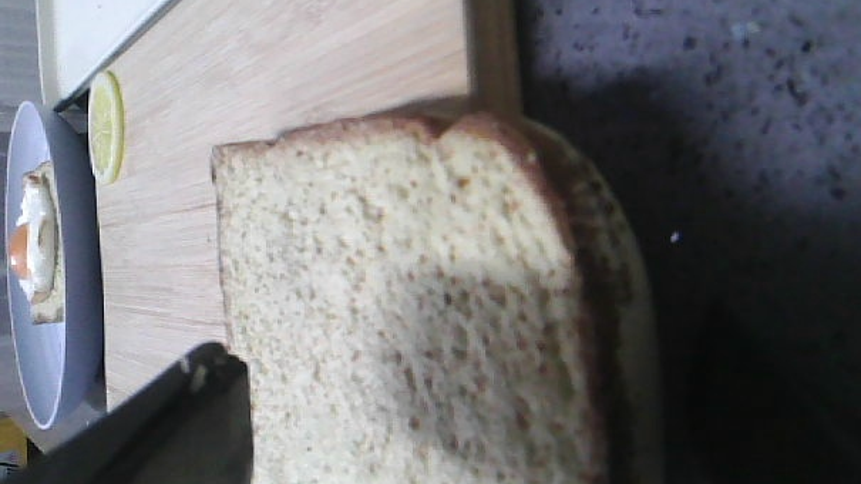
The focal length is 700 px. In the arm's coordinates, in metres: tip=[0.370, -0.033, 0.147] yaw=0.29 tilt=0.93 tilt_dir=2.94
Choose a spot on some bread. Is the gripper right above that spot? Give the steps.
Bread: at (416, 312)
Going straight down, the gripper lands at: (497, 383)
Error right in the image: about -0.023 m
Error up in the image: about 0.011 m
Image right, in the arm's axes = (cos(yaw), sin(yaw)) = (cos(0.29), sin(0.29)) = (0.958, 0.286)
Image up, in the arm's axes = (-sin(yaw), cos(yaw)) = (-0.286, 0.958)
Move = error right * image right + error up * image up = -0.023 * (0.958, 0.286) + 0.011 * (-0.286, 0.958) = (-0.025, 0.004) m
Target = tip + move = (0.370, -0.033) + (-0.025, 0.004) = (0.345, -0.029) m
Length of the move = sqrt((-0.025)^2 + 0.004^2) = 0.025 m
Lined up (within 0.02 m)? 0.025 >= 0.02, so no
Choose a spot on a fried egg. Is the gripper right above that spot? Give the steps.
Fried egg: at (33, 245)
Going straight down, the gripper lands at: (497, 383)
Error right in the image: about -0.433 m
Error up in the image: about 0.017 m
Image right, in the arm's axes = (cos(yaw), sin(yaw)) = (cos(0.29), sin(0.29)) = (0.958, 0.286)
Image up, in the arm's axes = (-sin(yaw), cos(yaw)) = (-0.286, 0.958)
Move = error right * image right + error up * image up = -0.433 * (0.958, 0.286) + 0.017 * (-0.286, 0.958) = (-0.420, -0.108) m
Target = tip + move = (0.370, -0.033) + (-0.420, -0.108) = (-0.050, -0.141) m
Length of the move = sqrt((-0.420)^2 + (-0.108)^2) = 0.434 m
Lined up (within 0.02 m)? 0.434 >= 0.02, so no
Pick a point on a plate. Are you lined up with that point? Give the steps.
Plate: at (67, 345)
Going straight down, the gripper lands at: (497, 383)
Error right in the image: about -0.383 m
Error up in the image: about -0.042 m (measured parallel to the ground, though from here the point appears above the landing spot)
Image right, in the arm's axes = (cos(yaw), sin(yaw)) = (cos(0.29), sin(0.29)) = (0.958, 0.286)
Image up, in the arm's axes = (-sin(yaw), cos(yaw)) = (-0.286, 0.958)
Move = error right * image right + error up * image up = -0.383 * (0.958, 0.286) + (-0.042) * (-0.286, 0.958) = (-0.355, -0.150) m
Target = tip + move = (0.370, -0.033) + (-0.355, -0.150) = (0.015, -0.183) m
Length of the move = sqrt((-0.355)^2 + (-0.150)^2) = 0.385 m
Lined up (within 0.02 m)? 0.385 >= 0.02, so no
